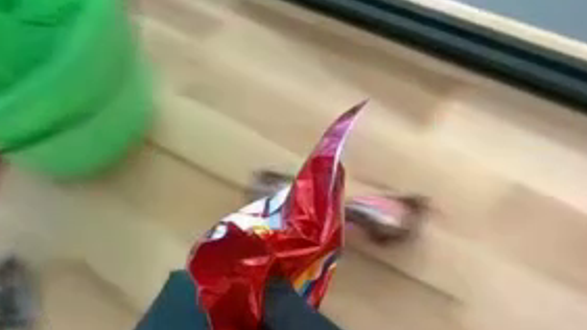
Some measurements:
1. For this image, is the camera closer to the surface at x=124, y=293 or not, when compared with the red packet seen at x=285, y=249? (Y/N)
N
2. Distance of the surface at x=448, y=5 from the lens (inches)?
18
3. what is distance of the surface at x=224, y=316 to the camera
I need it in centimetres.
9
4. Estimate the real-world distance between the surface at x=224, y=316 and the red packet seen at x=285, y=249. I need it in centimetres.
2
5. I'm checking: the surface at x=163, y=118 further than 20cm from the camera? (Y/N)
Y
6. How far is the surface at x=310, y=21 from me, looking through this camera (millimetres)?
477
